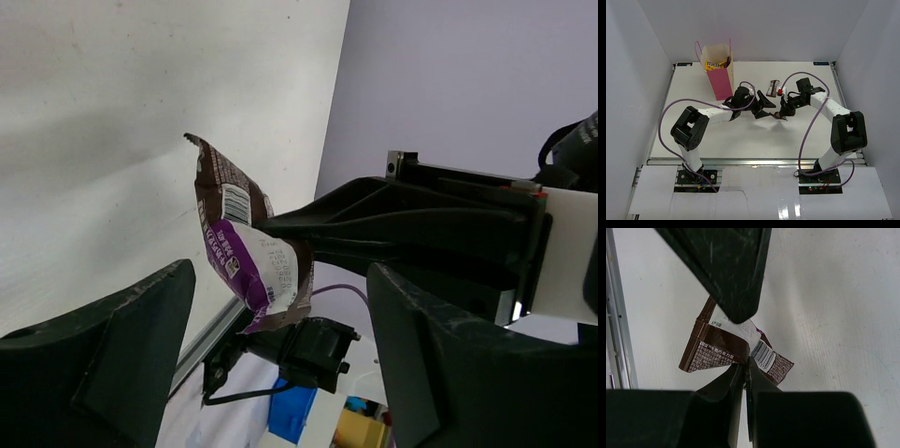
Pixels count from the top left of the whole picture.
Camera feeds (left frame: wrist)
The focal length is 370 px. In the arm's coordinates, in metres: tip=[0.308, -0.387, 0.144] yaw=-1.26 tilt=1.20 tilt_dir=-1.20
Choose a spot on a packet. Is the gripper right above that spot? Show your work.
Packet: pixel (244, 252)
Spot straight below the gripper: (55, 195)
Error right in the picture ≈ 0.008 m
Error up in the picture ≈ -0.008 m
Picture right, in the arm's axes = (cos(yaw), sin(yaw)) = (cos(-1.26), sin(-1.26)) = (0.306, -0.952)
Picture up, in the arm's axes = (-sin(yaw), cos(yaw)) = (0.952, 0.306)
Move = error right * picture right + error up * picture up = 0.008 * (0.306, -0.952) + (-0.008) * (0.952, 0.306) = (-0.005, -0.010) m
Goal = tip + move = (0.308, -0.387) + (-0.005, -0.010) = (0.303, -0.397) m
Length of the move = sqrt((-0.005)^2 + (-0.010)^2) = 0.011 m
Lined up (within 0.02 m)? 0.011 < 0.02, so yes
